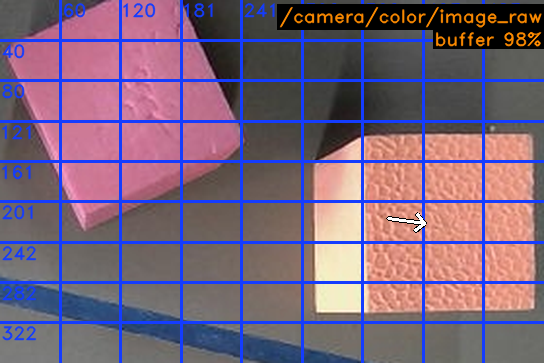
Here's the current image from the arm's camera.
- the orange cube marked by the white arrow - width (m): 0.080
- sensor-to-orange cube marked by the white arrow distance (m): 0.304
